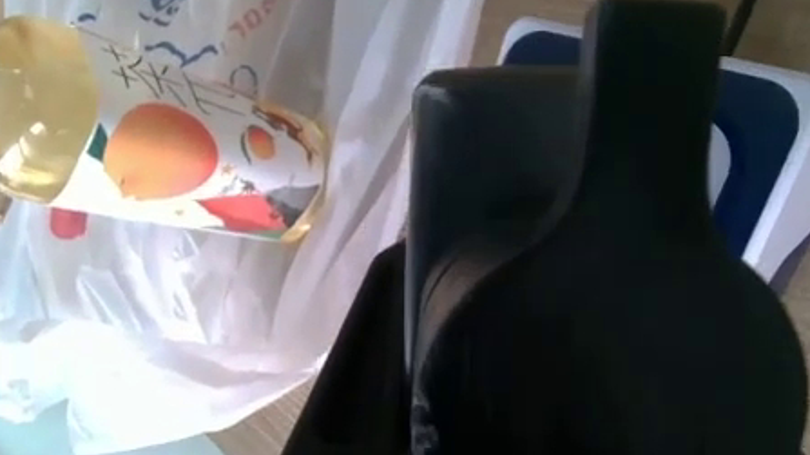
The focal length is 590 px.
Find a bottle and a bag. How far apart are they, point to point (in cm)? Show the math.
Bottle: pixel (98, 133), depth ≈ 22.2 cm
Bag: pixel (154, 323), depth ≈ 27.9 cm
Gap in the image plane ≈ 7.5 cm
Depth gap = 27.9 - 22.2 = 5.7 cm
Distance = √(gap in the image plane² + depth gap²) = √(7.5² + 5.7²) = 9.4 cm
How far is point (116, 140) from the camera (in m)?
0.227
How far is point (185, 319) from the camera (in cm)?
28.9
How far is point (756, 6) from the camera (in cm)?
19.4
